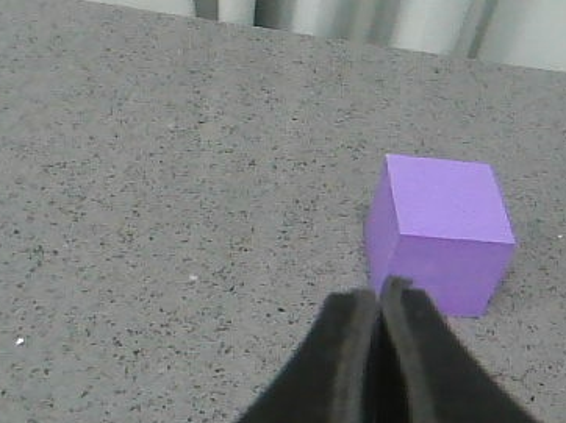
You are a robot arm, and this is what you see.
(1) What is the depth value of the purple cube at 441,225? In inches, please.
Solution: Roughly 15.0 inches
